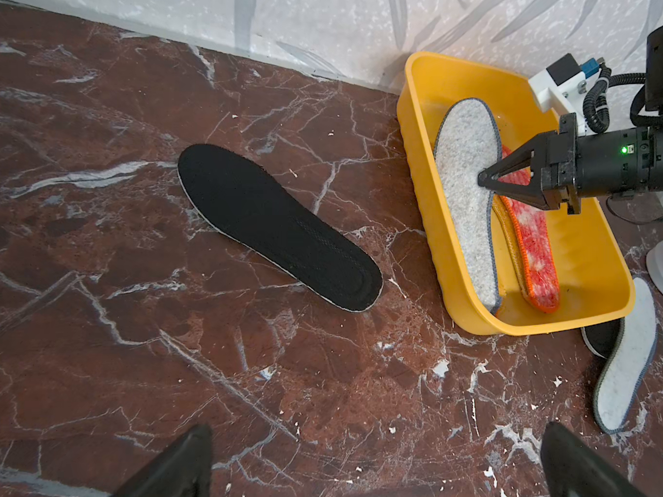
The black insole at (278, 226) sideways from the fingers: how far?
1. right 101 mm 2. left 101 mm
=> 2
Operator question: is the yellow storage box at (580, 259) to the gripper's left in this view?
1. Yes 2. No
=> 2
Would the gripper still be short of the yellow storage box at (580, 259) after advancing 780 mm in the direction it points?
1. Yes 2. No
=> 2
If the end effector travels 400 mm straight along where it's pointed, does it stop short of the black insole at (278, 226)?
1. No 2. Yes
=> 1
